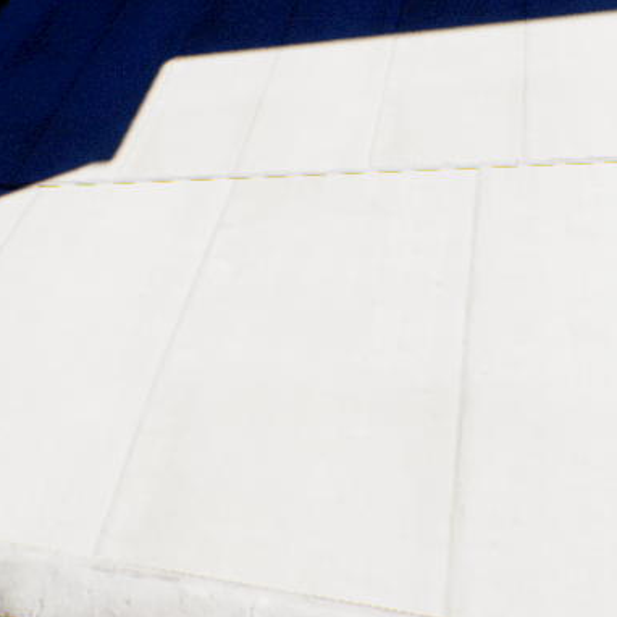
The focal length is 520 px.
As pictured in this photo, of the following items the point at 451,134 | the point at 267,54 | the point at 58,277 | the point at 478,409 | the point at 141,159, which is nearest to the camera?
the point at 478,409

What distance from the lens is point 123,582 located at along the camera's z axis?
3071 mm

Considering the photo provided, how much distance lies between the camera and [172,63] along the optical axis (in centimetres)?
625

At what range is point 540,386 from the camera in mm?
2905

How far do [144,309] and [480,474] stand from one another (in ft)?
9.19

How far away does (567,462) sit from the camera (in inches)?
104

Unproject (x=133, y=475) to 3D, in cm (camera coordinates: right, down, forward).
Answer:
(-111, 109, 342)

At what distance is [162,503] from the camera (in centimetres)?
326

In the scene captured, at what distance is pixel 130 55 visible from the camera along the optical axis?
6.61m

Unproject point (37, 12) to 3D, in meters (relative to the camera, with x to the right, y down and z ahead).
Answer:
(-3.63, -4.01, 7.96)

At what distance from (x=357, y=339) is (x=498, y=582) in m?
1.68

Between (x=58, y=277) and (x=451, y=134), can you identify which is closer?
(x=451, y=134)

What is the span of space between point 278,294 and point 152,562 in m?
1.93

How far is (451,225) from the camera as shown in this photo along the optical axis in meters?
3.82

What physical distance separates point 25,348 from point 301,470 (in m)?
2.56

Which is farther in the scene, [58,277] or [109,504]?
[58,277]

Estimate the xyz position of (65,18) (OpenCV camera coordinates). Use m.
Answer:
(-3.14, -3.78, 7.62)

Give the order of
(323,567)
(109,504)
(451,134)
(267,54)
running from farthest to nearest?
(267,54), (451,134), (109,504), (323,567)

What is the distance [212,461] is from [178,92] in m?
4.19

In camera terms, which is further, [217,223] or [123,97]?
[123,97]

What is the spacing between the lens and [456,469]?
2.81m

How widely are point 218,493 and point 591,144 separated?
372 cm

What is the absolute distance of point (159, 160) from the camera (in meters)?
5.32
